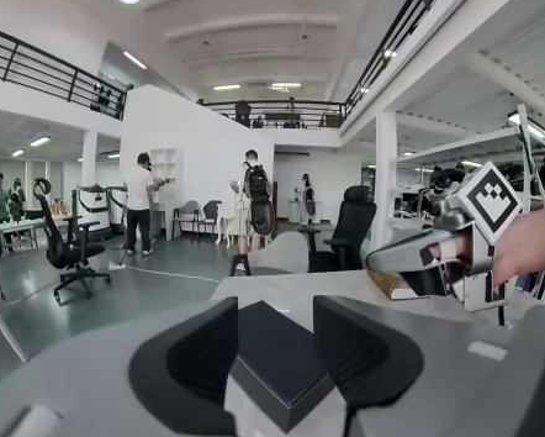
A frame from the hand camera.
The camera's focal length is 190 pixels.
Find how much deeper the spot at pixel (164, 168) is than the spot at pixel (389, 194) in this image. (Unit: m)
1.12

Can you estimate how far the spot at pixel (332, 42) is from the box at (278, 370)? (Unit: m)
7.83

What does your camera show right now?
My gripper is around a dark box on a light table, in a large white room with people and office chairs in the background.

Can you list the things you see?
I see a dark box, a light table, office chairs, a few people, white shelves, black railings and a hand-held device with a black-and-white square marker.

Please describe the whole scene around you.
I'm looking into a bright, high-ceilinged room with white walls, a grey floor and an upper level behind black railings. Close to me, my dark gripper fingers are on either side of a dark box on a light table, and a person's arm with a marked device is on the right. Farther back, a few people stand among office chairs and shelves.

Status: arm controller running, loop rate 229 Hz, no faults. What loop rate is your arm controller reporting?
229 Hz

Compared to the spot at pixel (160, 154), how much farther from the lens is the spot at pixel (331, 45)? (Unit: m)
1.10

